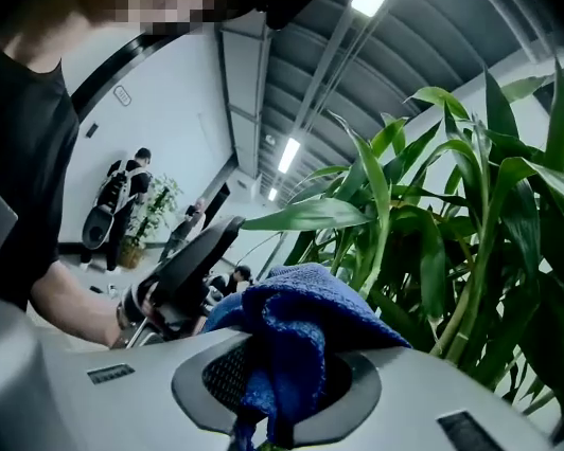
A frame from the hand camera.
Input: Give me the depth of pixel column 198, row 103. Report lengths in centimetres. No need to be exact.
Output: 229
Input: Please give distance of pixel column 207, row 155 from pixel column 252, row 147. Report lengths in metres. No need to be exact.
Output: 1.16
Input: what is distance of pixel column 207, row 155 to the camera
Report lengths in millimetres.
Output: 3602
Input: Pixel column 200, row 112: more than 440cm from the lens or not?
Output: no
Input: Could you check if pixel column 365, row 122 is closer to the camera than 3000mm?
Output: yes
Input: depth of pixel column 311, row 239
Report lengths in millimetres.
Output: 272
